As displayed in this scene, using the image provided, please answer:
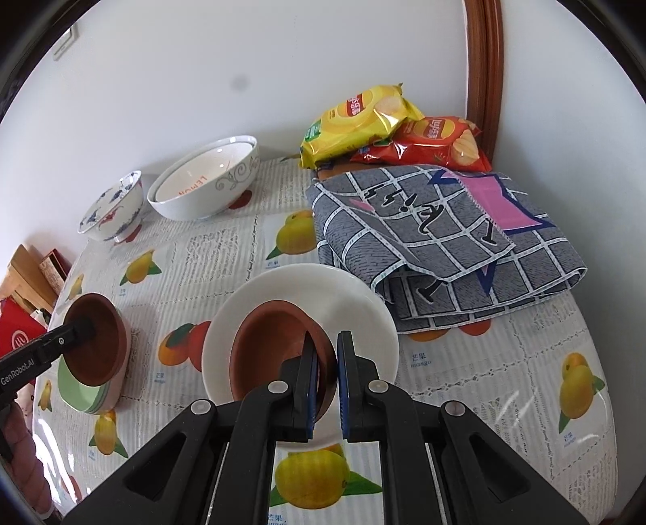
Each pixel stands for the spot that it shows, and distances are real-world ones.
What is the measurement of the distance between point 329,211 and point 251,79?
33.5cm

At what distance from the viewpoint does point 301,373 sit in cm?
8.5

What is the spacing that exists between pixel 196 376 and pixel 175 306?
93 mm

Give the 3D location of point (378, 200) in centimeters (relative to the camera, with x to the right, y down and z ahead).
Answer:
(5.1, -7.6, 24.1)

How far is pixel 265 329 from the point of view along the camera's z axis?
0.415 feet

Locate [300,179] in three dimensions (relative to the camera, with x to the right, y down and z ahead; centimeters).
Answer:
(-4.1, -14.8, 36.0)

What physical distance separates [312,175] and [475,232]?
24.7 cm

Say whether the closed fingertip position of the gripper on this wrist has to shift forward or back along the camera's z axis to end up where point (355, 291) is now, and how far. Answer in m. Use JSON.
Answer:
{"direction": "forward", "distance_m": 0.031}

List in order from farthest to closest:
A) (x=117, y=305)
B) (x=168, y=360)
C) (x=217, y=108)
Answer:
(x=217, y=108)
(x=117, y=305)
(x=168, y=360)

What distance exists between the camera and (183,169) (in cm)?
36.9

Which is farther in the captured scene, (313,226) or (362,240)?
(313,226)

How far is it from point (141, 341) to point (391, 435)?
0.285 metres

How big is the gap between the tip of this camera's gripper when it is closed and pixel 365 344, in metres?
0.034

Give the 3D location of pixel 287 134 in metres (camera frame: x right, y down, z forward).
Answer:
(-0.076, -0.267, 0.413)

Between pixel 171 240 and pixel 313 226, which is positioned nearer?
pixel 313 226

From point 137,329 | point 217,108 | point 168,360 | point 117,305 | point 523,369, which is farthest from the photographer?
point 217,108

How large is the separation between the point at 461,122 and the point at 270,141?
13.28 inches

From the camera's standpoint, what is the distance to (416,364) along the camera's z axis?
0.579 feet

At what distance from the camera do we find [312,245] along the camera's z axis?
0.270m

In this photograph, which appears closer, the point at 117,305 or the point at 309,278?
the point at 309,278

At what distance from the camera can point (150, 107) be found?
30.4 centimetres

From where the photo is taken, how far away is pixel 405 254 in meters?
0.156

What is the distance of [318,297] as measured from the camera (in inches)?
6.92

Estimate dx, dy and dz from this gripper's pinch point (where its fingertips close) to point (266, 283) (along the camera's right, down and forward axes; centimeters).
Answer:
(-4.5, -3.1, 4.4)

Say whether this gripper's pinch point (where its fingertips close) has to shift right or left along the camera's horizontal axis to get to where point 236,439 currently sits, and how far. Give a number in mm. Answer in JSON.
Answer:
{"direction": "left", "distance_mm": 25}

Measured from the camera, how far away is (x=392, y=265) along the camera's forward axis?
142 millimetres

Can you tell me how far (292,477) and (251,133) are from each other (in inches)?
19.94
